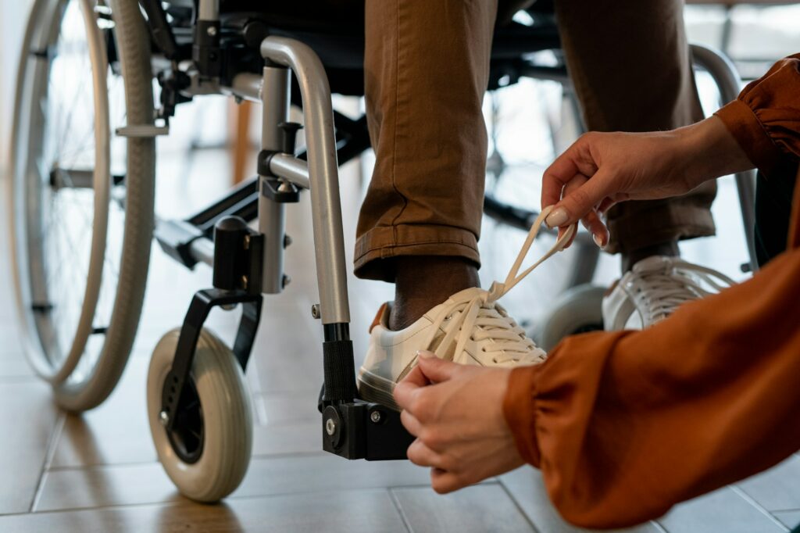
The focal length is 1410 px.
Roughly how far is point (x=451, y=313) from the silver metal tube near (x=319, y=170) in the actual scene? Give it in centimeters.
roughly 22 cm
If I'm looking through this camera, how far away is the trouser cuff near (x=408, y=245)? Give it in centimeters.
roughly 153 cm
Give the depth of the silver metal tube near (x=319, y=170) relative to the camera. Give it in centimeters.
roughly 158 cm
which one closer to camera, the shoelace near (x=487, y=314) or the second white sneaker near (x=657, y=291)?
the shoelace
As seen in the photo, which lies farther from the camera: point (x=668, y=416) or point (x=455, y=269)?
point (x=455, y=269)
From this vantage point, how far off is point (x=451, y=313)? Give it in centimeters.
roughly 152 cm
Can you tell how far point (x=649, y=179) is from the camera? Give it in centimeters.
roughly 154 cm
